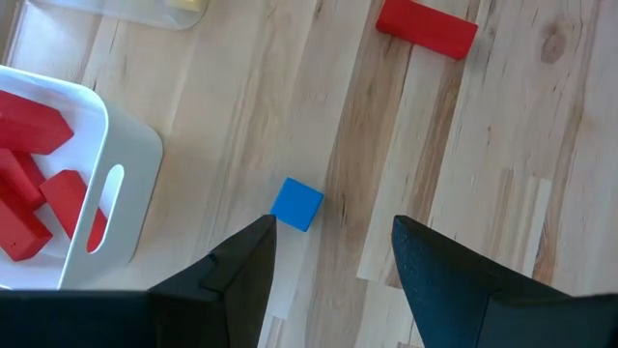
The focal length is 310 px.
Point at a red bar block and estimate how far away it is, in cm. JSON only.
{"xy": [410, 20], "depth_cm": 24.7}
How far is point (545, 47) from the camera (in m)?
0.255
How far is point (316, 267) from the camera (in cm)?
25.1
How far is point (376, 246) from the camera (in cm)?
25.0
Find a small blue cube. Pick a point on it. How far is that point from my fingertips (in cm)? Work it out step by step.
Where the fingertips would meet: at (340, 231), depth ≈ 11.0 cm
Small blue cube: at (299, 198), depth ≈ 22.5 cm
Ahead = object depth − fingertip depth = 22.5 − 11.0 = 11.5 cm
Right of the fingertips ≈ -1.8 cm
Down from the fingertips ≈ -0.3 cm
Straight-line distance = √(ahead² + right² + down²) = √(11.5² + (-1.8)² + (-0.3)²) = 11.6 cm
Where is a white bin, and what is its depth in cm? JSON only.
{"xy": [112, 151], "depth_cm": 18.9}
